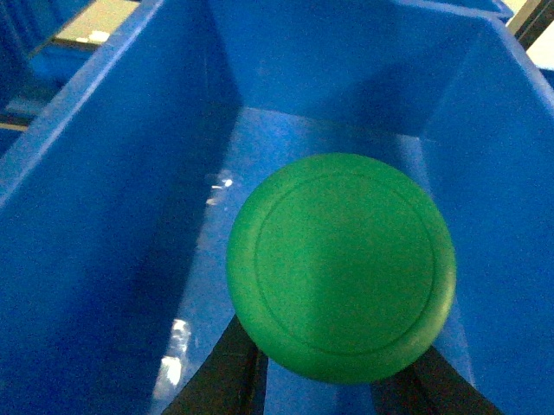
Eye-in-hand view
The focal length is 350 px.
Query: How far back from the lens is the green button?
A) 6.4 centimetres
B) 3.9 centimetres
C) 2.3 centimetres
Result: A)
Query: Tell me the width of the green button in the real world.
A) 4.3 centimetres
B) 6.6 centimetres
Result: A)
